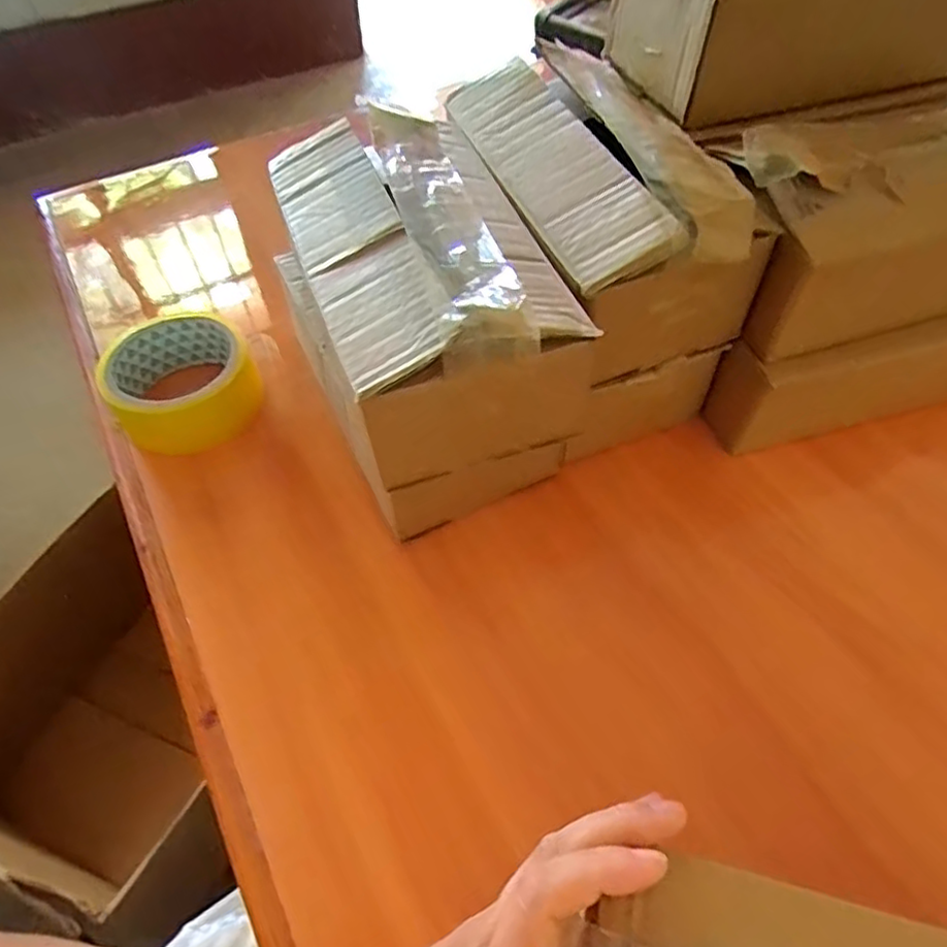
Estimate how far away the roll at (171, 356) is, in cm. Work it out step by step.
Opposite edges: (96, 383), (262, 383)
Physical size ≈ 11.3 cm
Apparent size = 262 - 96 = 166 px
Focal length ≈ 660 px
Distance = focal length · physical size / apparent size = 660 · 11.3 / 166 = 44.9 cm
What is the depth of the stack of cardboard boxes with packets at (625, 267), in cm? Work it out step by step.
Opposite edges: (543, 42), (674, 424)
Physical size ≈ 25.5 cm
Apparent size = √((674 - 543)² + (424 - 42)²) = 404 px
Distance = focal length · physical size / apparent size = 660 · 25.5 / 404 = 41.7 cm
